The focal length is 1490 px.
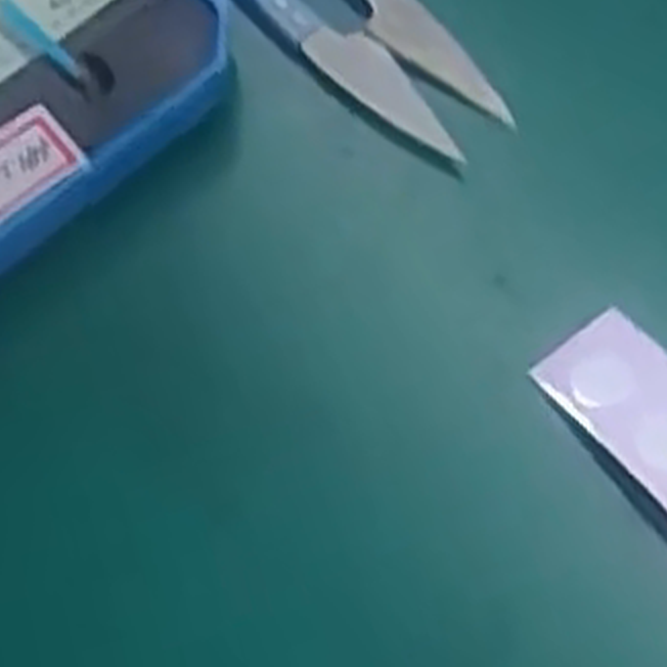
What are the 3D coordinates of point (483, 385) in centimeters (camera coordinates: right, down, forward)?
(2.3, 0.8, 23.1)

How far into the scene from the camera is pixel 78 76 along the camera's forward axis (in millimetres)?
249

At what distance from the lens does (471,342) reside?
23.4cm

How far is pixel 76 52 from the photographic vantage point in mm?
252

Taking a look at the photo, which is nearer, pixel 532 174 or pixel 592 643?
pixel 592 643

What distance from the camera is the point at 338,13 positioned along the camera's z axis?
0.258 m

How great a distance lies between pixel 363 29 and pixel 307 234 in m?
0.039

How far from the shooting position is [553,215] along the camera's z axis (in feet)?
0.795

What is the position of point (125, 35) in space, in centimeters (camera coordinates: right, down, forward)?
(-3.5, -5.1, 25.1)

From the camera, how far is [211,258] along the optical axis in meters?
0.249

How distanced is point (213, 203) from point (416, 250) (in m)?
0.037

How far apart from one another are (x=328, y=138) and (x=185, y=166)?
0.025 metres

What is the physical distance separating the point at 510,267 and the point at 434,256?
1.2 centimetres

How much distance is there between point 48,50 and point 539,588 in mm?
120

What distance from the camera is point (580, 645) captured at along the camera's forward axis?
21.8cm

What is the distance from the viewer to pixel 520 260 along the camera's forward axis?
239mm

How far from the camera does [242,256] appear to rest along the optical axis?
0.248m

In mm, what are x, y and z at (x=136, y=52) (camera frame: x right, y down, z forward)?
(-33, -47, 246)
